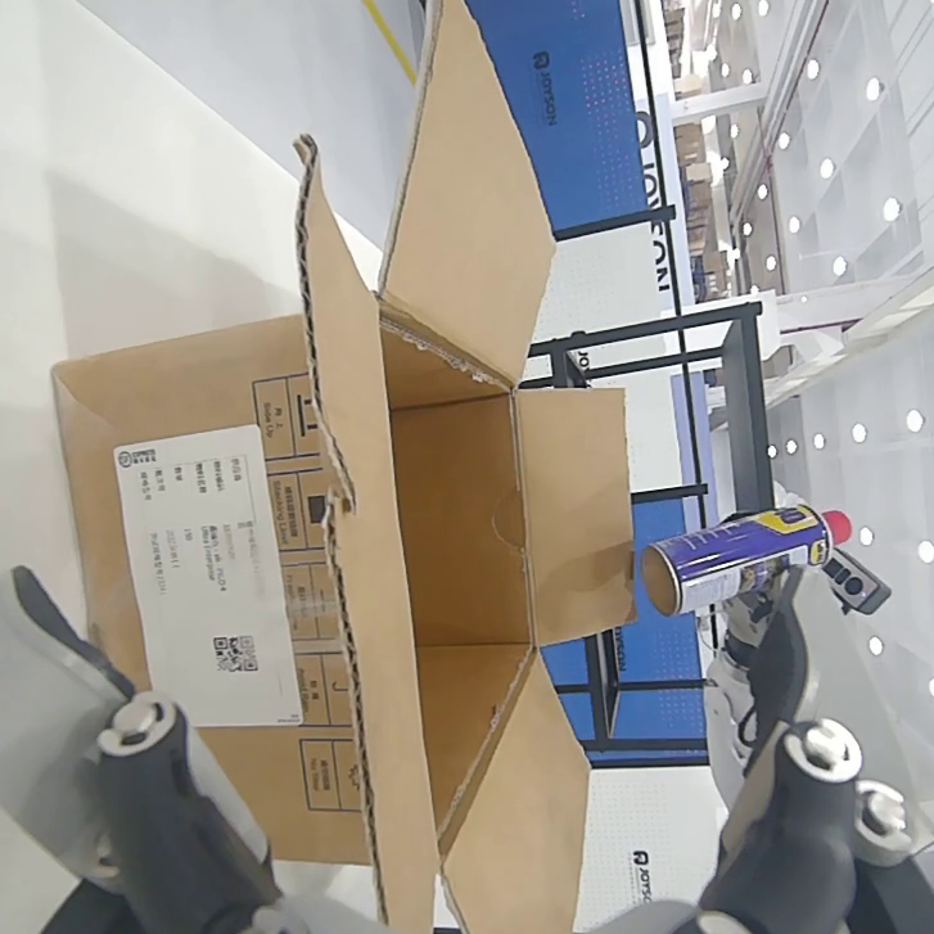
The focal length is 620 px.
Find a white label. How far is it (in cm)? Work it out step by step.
Location: (195, 501)
Edge pixels: (185, 436), (229, 724)
Size in pixels = √((229 − 185)² + (724 − 436)²) = 291 px
Physical size ≈ 12.8 cm
Depth = focal length × physical size / size in pixels = 620 × 12.8 / 291 = 27.3 cm
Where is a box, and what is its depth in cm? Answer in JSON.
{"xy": [338, 538], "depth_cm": 11.7}
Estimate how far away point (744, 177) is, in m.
5.01
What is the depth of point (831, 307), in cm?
458.2
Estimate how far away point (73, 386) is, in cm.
27.3
